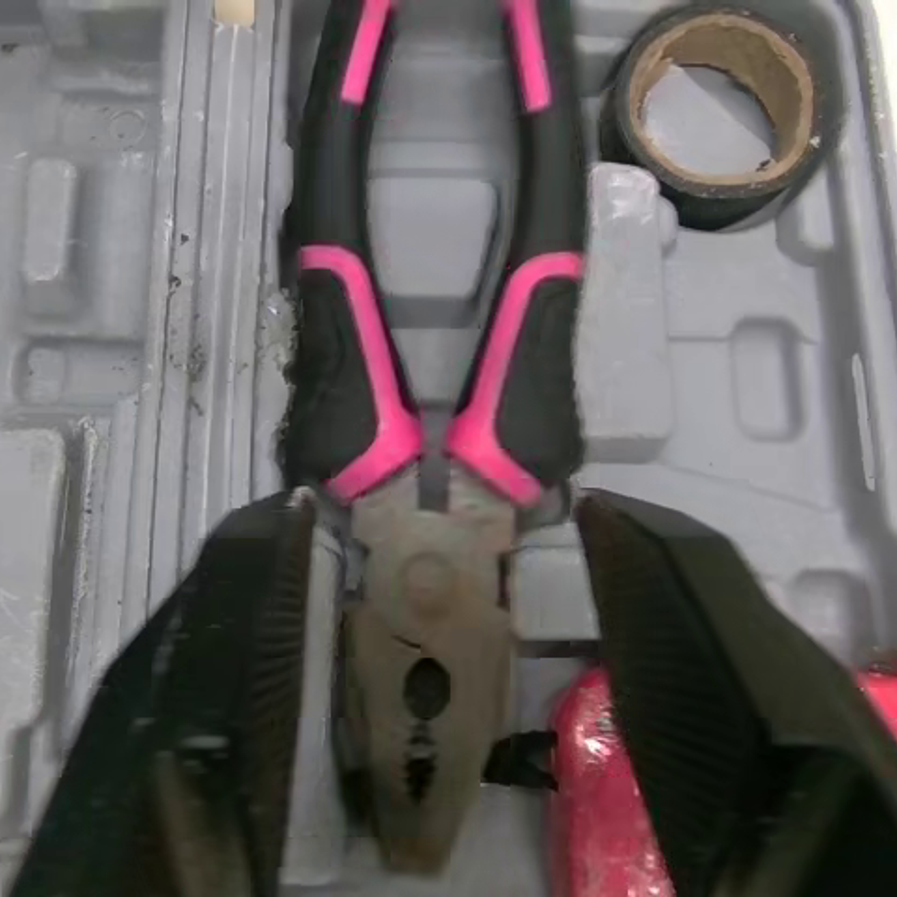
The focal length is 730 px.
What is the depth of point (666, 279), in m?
0.140
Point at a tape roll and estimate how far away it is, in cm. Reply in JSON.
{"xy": [733, 42], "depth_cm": 14.2}
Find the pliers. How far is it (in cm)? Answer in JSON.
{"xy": [430, 625], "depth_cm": 11.3}
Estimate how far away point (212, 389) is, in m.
0.121
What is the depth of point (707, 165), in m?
0.143
